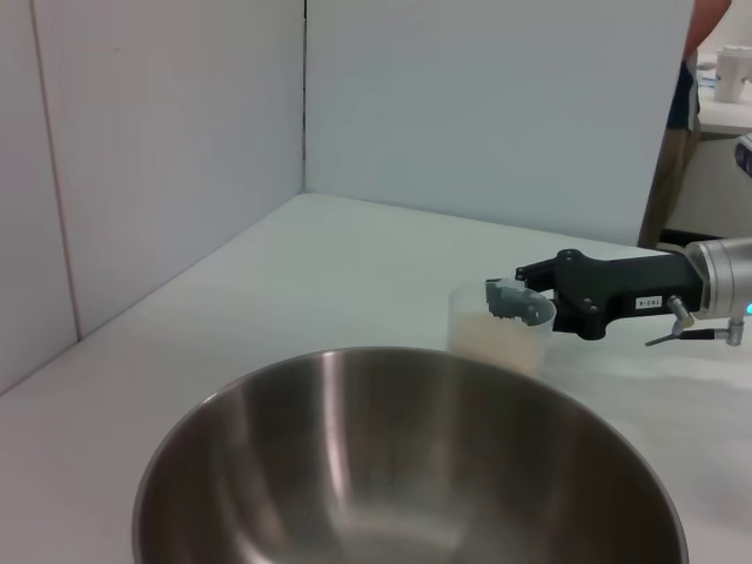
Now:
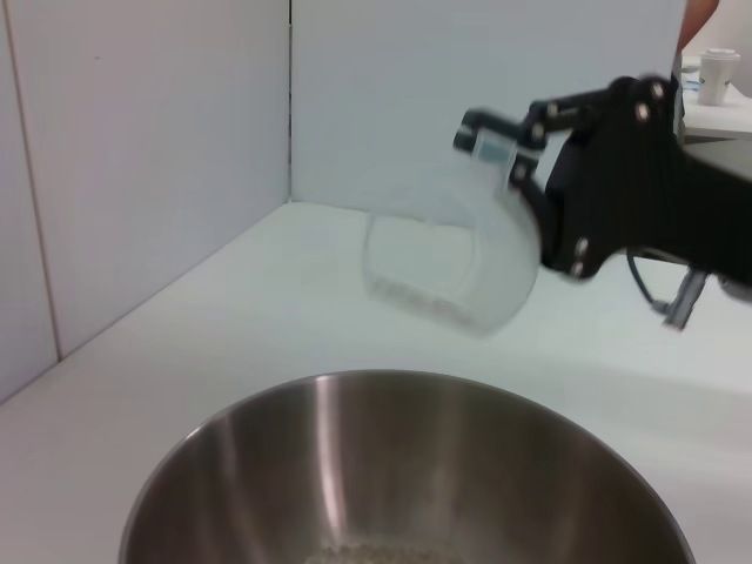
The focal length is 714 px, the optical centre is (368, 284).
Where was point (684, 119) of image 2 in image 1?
[699, 115]
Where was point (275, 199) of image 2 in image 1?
[288, 191]
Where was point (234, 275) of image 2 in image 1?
[248, 262]
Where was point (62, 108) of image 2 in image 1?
[85, 98]
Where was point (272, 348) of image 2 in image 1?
[283, 331]
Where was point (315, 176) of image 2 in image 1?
[327, 169]
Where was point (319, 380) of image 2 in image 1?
[325, 355]
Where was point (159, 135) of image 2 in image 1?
[176, 126]
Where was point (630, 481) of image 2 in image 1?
[618, 450]
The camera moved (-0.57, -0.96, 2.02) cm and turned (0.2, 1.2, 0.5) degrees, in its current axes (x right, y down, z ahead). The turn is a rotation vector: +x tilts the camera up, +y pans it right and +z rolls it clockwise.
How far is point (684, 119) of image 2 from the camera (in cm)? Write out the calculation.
In image 1: (699, 115)
Lens distortion: small
With the camera's turn undone = (699, 115) rotated by (-0.2, -1.2, -0.5) degrees = (679, 116)
Parallax in x = 679 − 684 = -5 px, too small to triangulate
Estimated depth ≈ 158.4 cm
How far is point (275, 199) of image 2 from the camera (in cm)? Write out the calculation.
In image 1: (288, 191)
Lens distortion: small
With the camera's turn undone = (288, 191) rotated by (-0.2, -1.2, -0.5) degrees = (272, 194)
Parallax in y = 194 − 199 = -5 px, too small to triangulate
Estimated depth ≈ 83.4 cm
